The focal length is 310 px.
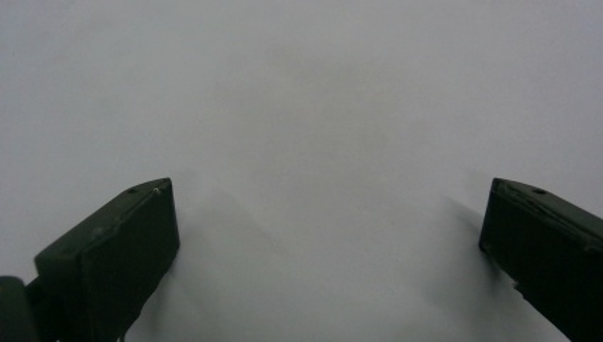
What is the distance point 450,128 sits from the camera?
11.4 centimetres

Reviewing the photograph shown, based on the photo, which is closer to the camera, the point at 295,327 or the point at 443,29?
the point at 295,327

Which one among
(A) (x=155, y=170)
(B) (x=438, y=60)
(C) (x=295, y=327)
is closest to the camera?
(C) (x=295, y=327)

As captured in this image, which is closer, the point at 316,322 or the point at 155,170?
the point at 316,322

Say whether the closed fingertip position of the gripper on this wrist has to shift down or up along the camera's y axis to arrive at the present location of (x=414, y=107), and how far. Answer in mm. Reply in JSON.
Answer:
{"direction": "up", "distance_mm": 31}

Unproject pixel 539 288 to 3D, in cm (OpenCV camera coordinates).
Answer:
(5.2, 2.6, 6.7)

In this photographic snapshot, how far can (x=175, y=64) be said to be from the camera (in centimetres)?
12.8

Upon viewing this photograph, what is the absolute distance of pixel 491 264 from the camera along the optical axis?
0.088 metres

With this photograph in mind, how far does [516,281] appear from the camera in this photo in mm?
73

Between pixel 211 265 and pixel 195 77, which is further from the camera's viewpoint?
pixel 195 77

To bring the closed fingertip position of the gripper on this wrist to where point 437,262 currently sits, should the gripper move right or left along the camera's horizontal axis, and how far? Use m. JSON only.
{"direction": "right", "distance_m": 0.032}

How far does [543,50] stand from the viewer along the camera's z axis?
131 millimetres

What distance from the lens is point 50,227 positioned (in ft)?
0.322

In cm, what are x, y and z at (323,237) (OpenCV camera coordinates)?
(0.7, 2.1, 9.7)

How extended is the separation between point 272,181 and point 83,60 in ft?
0.325

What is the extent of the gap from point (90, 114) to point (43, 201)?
3.5 centimetres

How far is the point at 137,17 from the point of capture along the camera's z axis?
140 mm

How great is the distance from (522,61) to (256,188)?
4.79 inches

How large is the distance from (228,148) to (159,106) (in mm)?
34

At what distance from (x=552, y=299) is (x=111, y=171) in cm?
12.8

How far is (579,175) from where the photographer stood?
105 millimetres

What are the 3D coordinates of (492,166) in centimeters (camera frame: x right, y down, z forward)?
(6.7, -0.2, 10.7)

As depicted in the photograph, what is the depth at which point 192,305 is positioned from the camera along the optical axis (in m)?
0.088

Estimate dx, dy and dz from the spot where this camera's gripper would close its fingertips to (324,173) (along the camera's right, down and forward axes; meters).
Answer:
(-0.001, -0.006, -0.006)

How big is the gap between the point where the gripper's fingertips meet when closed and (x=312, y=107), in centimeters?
3.1

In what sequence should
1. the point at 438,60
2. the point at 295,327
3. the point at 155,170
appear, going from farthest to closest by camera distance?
1. the point at 438,60
2. the point at 155,170
3. the point at 295,327

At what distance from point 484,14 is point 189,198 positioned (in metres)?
0.150
